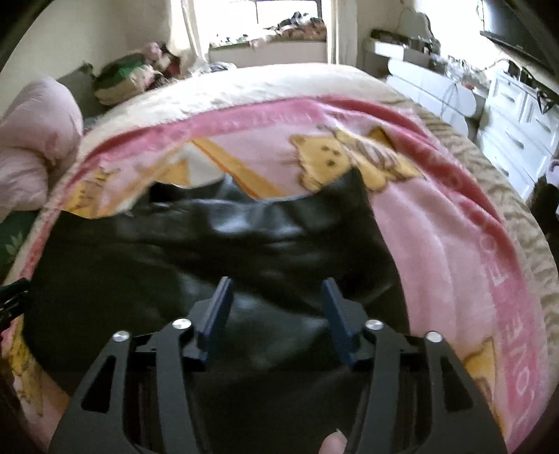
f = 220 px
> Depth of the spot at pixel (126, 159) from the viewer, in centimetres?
Estimated at 41.7 centimetres.
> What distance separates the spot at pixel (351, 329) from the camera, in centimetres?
7.5 centimetres or so.
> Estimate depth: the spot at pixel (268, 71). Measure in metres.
Looks like 0.970 metres.
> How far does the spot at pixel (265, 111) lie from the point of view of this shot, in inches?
Somewhere near 18.2 inches.
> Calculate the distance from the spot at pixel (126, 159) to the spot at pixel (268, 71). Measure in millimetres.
Around 962 millimetres.
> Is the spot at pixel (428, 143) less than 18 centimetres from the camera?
No.
